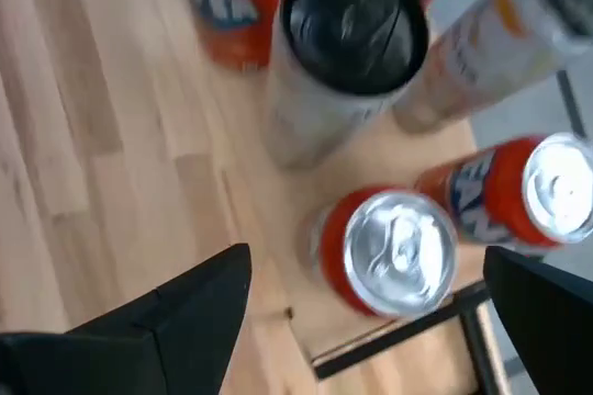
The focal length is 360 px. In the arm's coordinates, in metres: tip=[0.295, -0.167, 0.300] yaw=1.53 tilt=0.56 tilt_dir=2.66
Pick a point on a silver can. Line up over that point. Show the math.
Silver can: at (381, 248)
Where the gripper would land: (338, 255)
Error right in the picture ≈ 0.018 m
Error up in the picture ≈ 0.003 m
Picture right, in the arm's axes = (cos(yaw), sin(yaw)) = (cos(1.53), sin(1.53)) = (0.041, 0.999)
Picture up, in the arm's axes = (-sin(yaw), cos(yaw)) = (-0.999, 0.041)
Move = error right * picture right + error up * picture up = 0.018 * (0.041, 0.999) + 0.003 * (-0.999, 0.041) = (-0.002, 0.018) m
New position = tip + move = (0.295, -0.167) + (-0.002, 0.018) = (0.293, -0.149) m
Distance to move = sqrt((-0.002)^2 + 0.018^2) = 0.018 m
Lined up already (within 0.02 m)? 0.018 < 0.02, so yes
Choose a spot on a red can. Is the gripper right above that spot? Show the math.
Red can: at (232, 21)
Where the gripper would land: (338, 255)
Error right in the picture ≈ -0.050 m
Error up in the picture ≈ 0.126 m
Picture right, in the arm's axes = (cos(yaw), sin(yaw)) = (cos(1.53), sin(1.53)) = (0.041, 0.999)
Picture up, in the arm's axes = (-sin(yaw), cos(yaw)) = (-0.999, 0.041)
Move = error right * picture right + error up * picture up = -0.050 * (0.041, 0.999) + 0.126 * (-0.999, 0.041) = (-0.128, -0.045) m
New position = tip + move = (0.295, -0.167) + (-0.128, -0.045) = (0.167, -0.212) m
Distance to move = sqrt((-0.128)^2 + (-0.045)^2) = 0.136 m
Lined up (within 0.02 m)? 0.136 >= 0.02, so no
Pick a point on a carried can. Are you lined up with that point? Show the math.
Carried can: at (515, 38)
Where the gripper would land: (338, 255)
Error right in the picture ≈ 0.079 m
Error up in the picture ≈ 0.099 m
Picture right, in the arm's axes = (cos(yaw), sin(yaw)) = (cos(1.53), sin(1.53)) = (0.041, 0.999)
Picture up, in the arm's axes = (-sin(yaw), cos(yaw)) = (-0.999, 0.041)
Move = error right * picture right + error up * picture up = 0.079 * (0.041, 0.999) + 0.099 * (-0.999, 0.041) = (-0.096, 0.083) m
New position = tip + move = (0.295, -0.167) + (-0.096, 0.083) = (0.199, -0.084) m
Distance to move = sqrt((-0.096)^2 + 0.083^2) = 0.127 m
Lined up (within 0.02 m)? 0.127 >= 0.02, so no
